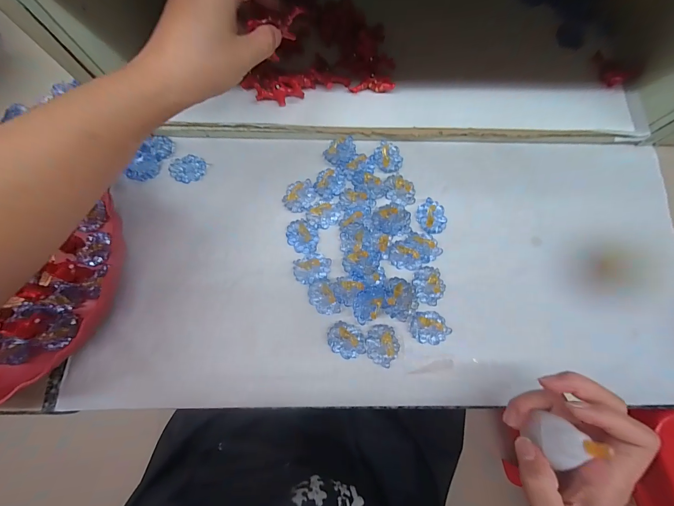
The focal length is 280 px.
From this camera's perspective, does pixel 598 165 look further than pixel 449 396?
Yes

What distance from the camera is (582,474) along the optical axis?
0.575 feet

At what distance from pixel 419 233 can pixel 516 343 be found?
14.5 cm

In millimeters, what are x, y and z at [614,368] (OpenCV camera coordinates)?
(269, 112, 275)

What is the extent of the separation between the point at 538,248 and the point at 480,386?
15.6cm

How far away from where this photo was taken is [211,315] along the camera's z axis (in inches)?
11.14

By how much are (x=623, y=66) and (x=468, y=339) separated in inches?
14.10

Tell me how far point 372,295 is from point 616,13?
0.426 m

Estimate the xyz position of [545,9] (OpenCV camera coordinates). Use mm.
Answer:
(246, -287, 336)

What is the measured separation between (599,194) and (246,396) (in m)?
0.417

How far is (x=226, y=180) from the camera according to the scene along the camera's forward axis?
312 millimetres

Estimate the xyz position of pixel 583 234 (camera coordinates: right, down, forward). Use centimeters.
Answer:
(25.9, -2.0, 29.9)

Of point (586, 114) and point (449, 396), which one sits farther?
point (586, 114)

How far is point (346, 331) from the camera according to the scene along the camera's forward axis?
0.891 ft

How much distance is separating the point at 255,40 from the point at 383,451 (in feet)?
1.385

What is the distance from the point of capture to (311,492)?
245 mm

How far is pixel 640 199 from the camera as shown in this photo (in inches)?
11.84

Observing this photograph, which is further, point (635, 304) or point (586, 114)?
point (586, 114)

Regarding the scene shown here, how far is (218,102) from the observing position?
308 mm

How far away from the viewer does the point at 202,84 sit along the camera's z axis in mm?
193

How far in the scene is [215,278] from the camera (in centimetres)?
29.0
